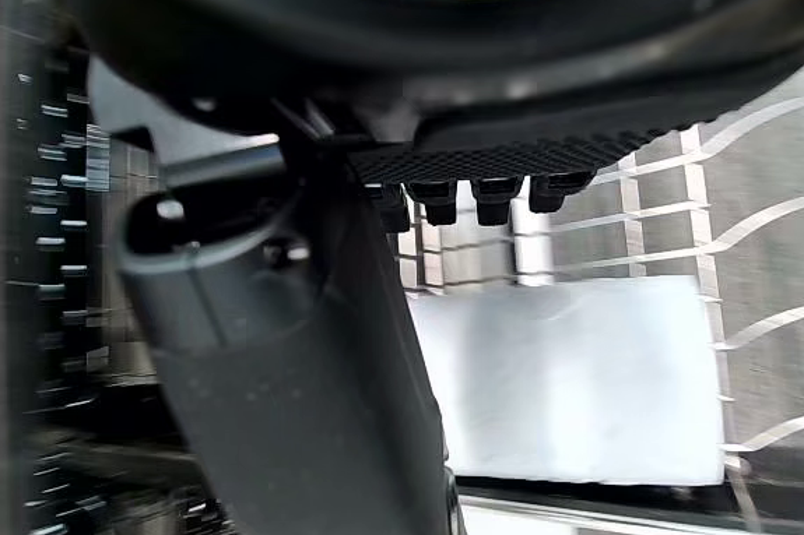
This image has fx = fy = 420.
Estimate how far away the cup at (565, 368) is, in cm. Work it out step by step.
True size ≈ 7.3 cm
Endpoints: (559, 282), (575, 482)
Size in pixels = √((575 - 559)² + (482 - 282)²) = 201 px
Depth = focal length · true size / size in pixels = 420 · 7.3 / 201 = 15.3 cm
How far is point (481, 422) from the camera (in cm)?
15.8
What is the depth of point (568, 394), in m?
0.151
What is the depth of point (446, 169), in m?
0.079
